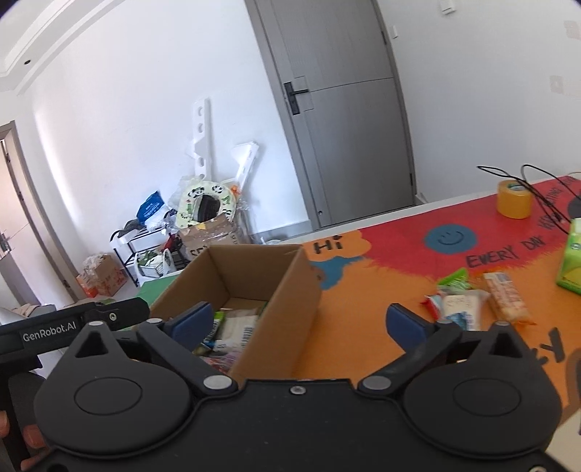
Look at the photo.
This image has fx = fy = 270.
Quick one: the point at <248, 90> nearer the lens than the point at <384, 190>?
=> yes
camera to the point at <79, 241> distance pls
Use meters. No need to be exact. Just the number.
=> 2.1
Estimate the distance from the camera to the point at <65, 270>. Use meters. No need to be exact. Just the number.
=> 2.0
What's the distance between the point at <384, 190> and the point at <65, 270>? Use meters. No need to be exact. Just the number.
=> 3.1
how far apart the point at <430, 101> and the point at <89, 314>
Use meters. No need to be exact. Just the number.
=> 1.7
